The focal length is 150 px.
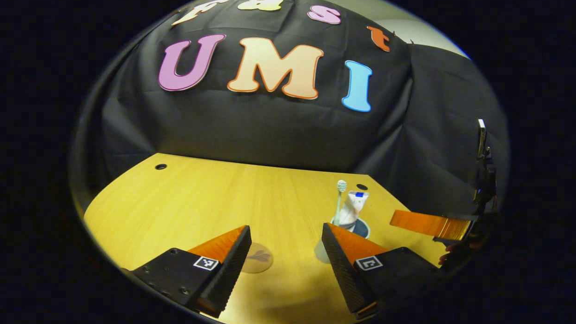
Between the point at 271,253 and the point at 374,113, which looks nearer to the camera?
the point at 271,253

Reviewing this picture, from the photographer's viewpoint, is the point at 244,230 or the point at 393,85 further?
the point at 393,85

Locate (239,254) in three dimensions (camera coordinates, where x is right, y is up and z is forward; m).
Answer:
(-0.040, -0.084, 0.094)

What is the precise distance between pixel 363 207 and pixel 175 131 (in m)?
0.79

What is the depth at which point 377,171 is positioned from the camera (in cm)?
69.0

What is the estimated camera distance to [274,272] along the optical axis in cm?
18.3

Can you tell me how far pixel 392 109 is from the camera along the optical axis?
56.9 centimetres

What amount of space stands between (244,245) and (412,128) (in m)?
0.83

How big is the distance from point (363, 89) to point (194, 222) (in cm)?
79.7

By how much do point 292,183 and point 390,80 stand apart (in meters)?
0.74

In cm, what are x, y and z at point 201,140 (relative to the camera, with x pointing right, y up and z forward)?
(-36.2, 10.4, 53.8)

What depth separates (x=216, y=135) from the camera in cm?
54.2

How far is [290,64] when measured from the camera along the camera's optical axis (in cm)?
45.9

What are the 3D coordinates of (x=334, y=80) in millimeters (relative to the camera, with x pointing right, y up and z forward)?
(188, 383, 506)

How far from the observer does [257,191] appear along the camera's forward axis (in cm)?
43.0

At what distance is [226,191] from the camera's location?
0.40 meters

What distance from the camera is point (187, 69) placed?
37.1 centimetres

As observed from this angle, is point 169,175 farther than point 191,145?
No

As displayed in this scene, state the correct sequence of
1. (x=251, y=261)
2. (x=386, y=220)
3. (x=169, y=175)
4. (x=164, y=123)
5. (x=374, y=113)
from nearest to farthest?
(x=251, y=261), (x=386, y=220), (x=169, y=175), (x=164, y=123), (x=374, y=113)

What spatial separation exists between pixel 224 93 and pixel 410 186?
97.0 cm

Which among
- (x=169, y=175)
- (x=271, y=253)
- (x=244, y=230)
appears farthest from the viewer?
(x=169, y=175)

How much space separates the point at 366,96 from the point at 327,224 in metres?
0.65

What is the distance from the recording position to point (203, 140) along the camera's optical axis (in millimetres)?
541
